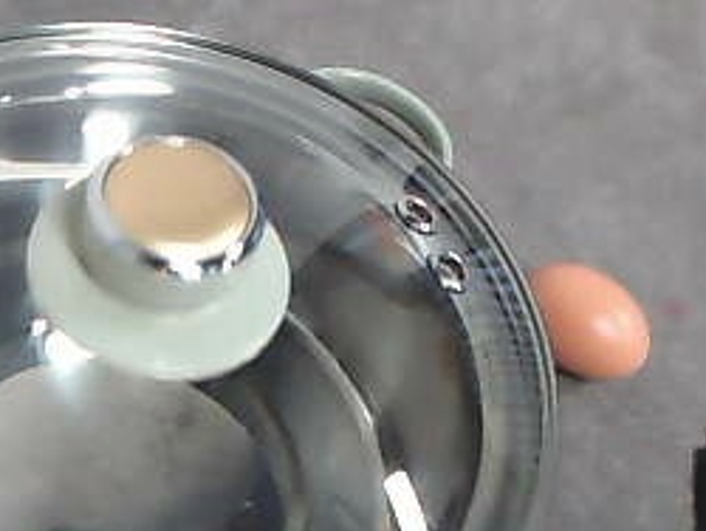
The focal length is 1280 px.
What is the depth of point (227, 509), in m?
0.455
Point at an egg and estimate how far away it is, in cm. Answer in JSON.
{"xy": [600, 334], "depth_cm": 53.7}
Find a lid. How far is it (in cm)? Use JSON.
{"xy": [162, 362], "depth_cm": 32.2}
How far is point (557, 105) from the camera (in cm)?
66.6
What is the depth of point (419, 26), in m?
0.685
